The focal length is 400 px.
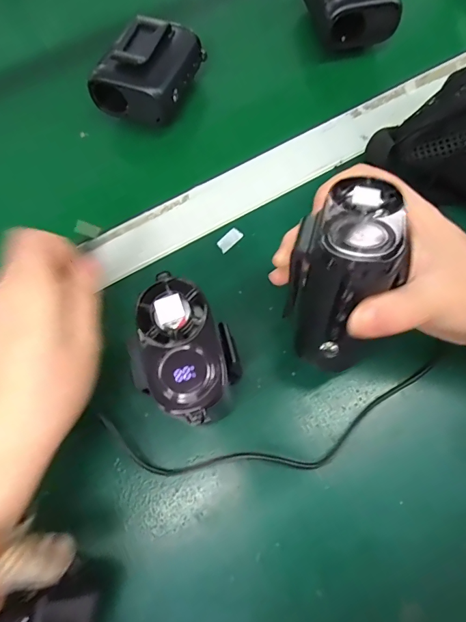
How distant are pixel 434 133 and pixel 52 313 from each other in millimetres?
265

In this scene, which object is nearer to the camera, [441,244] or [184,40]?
[441,244]

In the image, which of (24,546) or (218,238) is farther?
(218,238)

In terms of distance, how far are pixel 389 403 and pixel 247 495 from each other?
0.348 ft

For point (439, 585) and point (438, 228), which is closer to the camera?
point (438, 228)

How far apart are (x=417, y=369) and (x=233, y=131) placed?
685 millimetres

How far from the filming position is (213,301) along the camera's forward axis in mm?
282

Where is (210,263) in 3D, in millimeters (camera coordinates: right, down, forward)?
(-16, -35, 294)

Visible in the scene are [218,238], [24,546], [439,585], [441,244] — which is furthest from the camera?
[218,238]

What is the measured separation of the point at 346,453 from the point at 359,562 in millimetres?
58

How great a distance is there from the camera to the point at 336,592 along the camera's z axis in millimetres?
222

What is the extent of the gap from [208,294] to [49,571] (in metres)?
0.176

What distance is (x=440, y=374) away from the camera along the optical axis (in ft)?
0.857

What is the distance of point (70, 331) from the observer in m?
0.203

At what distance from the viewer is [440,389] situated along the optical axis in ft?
0.851

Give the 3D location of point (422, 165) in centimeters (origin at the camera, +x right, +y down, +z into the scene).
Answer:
(13.3, -10.2, 28.4)

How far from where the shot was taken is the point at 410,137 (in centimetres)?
28.0

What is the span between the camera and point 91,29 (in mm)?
646

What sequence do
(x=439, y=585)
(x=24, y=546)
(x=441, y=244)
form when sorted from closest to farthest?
(x=24, y=546) → (x=441, y=244) → (x=439, y=585)

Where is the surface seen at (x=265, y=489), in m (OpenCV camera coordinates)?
(0.020, 0.108, 0.244)

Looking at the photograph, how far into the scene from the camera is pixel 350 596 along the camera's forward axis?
0.222 m

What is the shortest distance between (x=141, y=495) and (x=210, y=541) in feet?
0.158

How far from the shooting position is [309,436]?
0.254 m
